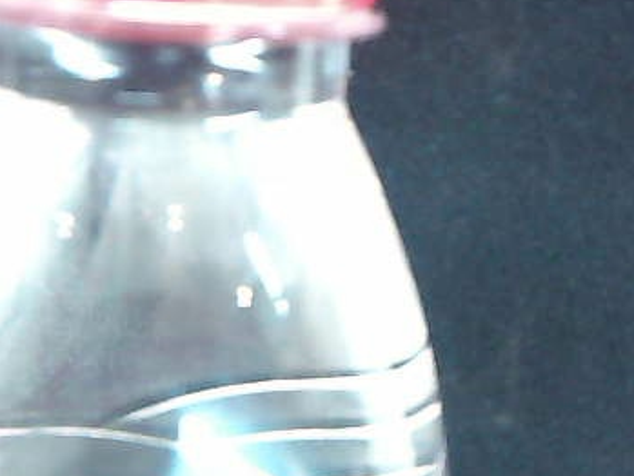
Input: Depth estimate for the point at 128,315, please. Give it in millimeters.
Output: 109 mm
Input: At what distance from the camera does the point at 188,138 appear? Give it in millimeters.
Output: 104 mm
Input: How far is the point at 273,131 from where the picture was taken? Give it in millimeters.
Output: 103 mm
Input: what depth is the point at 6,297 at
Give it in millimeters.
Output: 110 mm
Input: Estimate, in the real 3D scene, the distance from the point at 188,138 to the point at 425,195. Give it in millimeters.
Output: 31 mm
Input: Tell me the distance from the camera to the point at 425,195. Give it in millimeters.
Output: 104 mm
